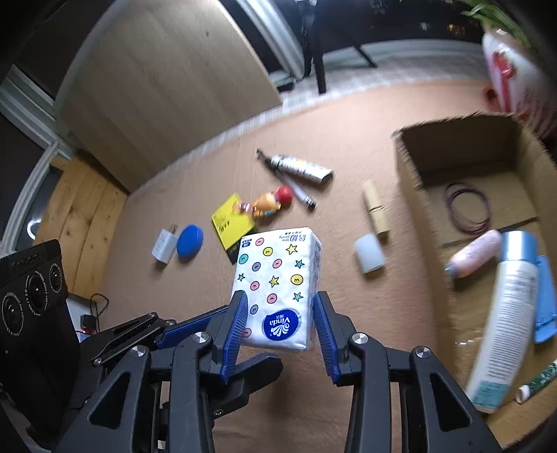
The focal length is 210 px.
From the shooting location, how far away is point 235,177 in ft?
1.032

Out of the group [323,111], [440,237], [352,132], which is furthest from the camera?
[323,111]

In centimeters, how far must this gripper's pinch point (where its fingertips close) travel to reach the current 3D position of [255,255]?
3.4

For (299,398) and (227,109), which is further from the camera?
(227,109)

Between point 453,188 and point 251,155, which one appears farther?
point 251,155

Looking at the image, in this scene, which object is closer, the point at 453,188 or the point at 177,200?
the point at 453,188

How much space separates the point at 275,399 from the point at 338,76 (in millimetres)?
522

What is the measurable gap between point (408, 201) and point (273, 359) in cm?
17.6

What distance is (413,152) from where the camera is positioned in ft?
0.508

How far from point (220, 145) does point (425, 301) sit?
0.412 meters

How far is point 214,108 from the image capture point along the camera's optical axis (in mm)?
363

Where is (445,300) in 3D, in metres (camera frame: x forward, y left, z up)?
(0.097, -0.100, -0.035)

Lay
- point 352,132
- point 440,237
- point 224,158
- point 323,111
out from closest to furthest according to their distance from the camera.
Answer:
point 440,237 < point 352,132 < point 323,111 < point 224,158

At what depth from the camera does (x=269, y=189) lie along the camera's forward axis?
271 mm

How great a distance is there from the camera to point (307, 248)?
126 millimetres

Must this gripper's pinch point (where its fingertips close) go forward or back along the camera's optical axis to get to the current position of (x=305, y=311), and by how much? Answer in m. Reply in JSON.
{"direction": "back", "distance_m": 0.018}

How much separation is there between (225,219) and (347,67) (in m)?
0.411

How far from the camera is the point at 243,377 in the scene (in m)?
0.081

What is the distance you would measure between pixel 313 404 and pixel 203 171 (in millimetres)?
394

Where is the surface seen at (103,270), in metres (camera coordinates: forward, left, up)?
(0.477, 0.528, -0.088)

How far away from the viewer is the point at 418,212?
0.450 feet

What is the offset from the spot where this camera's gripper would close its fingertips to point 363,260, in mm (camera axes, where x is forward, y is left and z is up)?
(45, -71, 20)

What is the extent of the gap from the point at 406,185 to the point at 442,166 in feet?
0.201

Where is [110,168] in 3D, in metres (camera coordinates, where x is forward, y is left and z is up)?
(0.482, 0.522, 0.227)

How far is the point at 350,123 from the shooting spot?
0.254 metres

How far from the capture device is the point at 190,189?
36.9 centimetres

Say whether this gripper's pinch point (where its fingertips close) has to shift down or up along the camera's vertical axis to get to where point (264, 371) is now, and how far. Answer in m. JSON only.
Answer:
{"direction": "down", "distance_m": 0.025}
